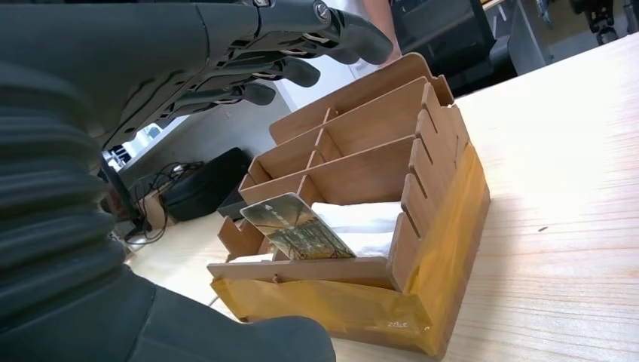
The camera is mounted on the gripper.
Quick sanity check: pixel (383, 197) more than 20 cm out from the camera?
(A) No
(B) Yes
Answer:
(B) Yes
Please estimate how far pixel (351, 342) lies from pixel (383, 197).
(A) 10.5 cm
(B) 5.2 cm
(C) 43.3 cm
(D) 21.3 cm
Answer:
(A) 10.5 cm
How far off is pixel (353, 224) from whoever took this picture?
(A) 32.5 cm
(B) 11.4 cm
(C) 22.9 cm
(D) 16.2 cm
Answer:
(C) 22.9 cm
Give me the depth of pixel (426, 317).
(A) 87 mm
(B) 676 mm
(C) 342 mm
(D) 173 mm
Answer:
(D) 173 mm
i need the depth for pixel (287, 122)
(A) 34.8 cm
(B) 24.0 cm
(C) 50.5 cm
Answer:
(A) 34.8 cm
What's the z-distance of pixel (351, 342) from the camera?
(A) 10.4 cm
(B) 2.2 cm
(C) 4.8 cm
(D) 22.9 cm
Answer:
(D) 22.9 cm
